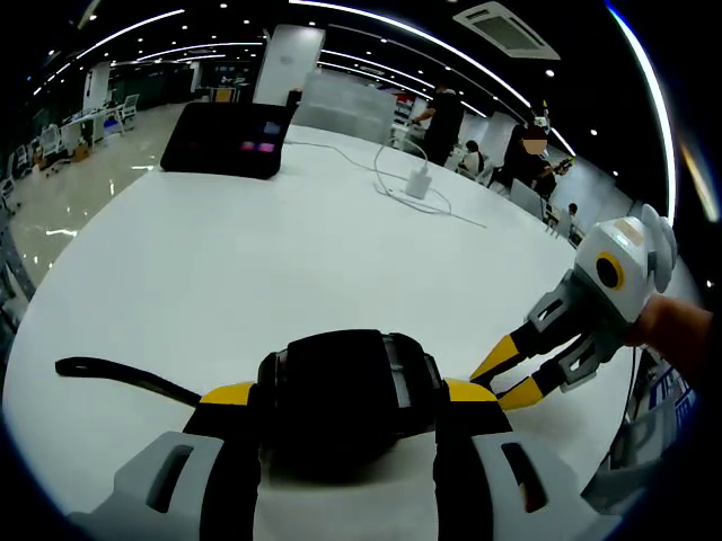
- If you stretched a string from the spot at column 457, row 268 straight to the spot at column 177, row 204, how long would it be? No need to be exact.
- approximately 41 centimeters
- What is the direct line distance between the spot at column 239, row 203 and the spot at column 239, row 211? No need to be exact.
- approximately 2 centimeters
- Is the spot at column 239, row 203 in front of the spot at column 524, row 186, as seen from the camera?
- yes
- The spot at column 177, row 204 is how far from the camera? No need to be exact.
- approximately 25 centimeters
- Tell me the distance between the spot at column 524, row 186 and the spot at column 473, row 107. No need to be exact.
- approximately 538 centimeters
